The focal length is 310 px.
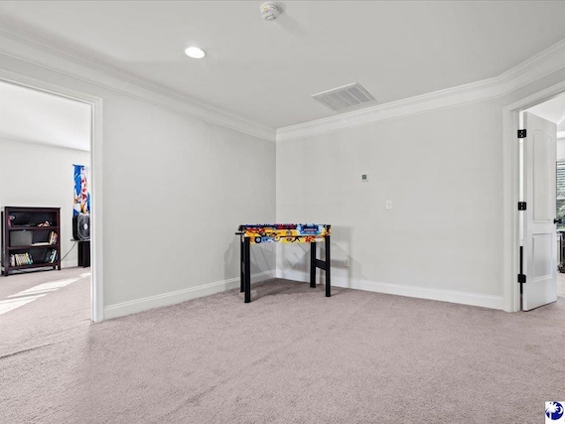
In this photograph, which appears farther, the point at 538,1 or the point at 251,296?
the point at 251,296

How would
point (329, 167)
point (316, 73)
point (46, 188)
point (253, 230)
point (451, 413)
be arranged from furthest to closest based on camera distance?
point (46, 188) → point (329, 167) → point (253, 230) → point (316, 73) → point (451, 413)

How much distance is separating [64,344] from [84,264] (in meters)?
4.64

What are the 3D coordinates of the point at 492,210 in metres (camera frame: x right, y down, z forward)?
(2.19, -0.02, 3.21)

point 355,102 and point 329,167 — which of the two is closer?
point 355,102

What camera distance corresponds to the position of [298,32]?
238cm

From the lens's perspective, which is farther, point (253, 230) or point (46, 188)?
point (46, 188)

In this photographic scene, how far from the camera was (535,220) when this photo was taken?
318 cm

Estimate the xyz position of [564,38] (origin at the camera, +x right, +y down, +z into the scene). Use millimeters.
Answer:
(2211, -1362, 2386)

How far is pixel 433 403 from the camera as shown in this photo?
5.18 feet

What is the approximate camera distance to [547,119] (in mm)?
3470

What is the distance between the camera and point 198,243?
3865mm

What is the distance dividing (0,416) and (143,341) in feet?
3.17

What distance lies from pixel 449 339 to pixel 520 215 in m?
1.61

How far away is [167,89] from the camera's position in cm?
349

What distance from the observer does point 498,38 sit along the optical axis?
7.93 ft

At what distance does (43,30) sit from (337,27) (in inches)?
86.4

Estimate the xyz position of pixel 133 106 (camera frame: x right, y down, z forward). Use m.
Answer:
(-1.52, -1.08, 3.28)

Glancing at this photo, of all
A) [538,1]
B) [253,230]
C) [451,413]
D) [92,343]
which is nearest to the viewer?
[451,413]

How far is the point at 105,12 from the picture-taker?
2.18 m

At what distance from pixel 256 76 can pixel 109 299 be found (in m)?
2.59

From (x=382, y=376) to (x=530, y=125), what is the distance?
9.86 ft

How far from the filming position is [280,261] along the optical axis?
504 centimetres
